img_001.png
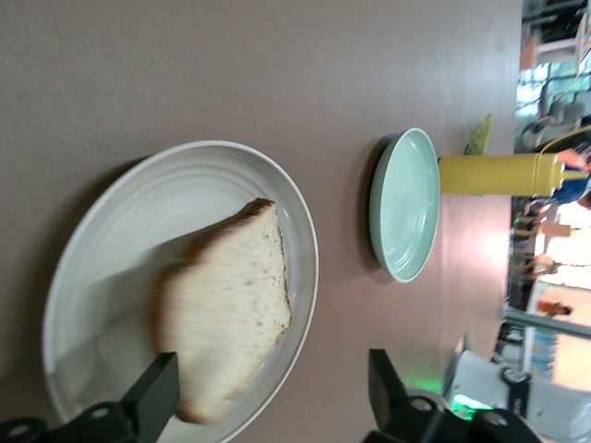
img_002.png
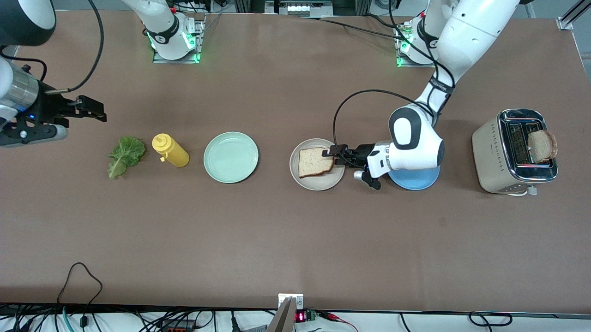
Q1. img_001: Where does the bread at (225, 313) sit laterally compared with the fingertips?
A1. I'd say 2.7 cm to the left.

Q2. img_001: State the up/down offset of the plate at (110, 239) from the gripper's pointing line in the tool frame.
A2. Just 5.2 cm up.

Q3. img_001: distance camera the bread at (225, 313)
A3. The depth is 18.6 cm.

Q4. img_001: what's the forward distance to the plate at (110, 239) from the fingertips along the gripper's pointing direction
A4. Looks like 3.1 cm.

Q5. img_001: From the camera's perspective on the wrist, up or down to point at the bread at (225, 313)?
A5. Go up to aim at the bread at (225, 313).

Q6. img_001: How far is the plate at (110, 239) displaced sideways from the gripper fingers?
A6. Close to 9.0 cm to the left.

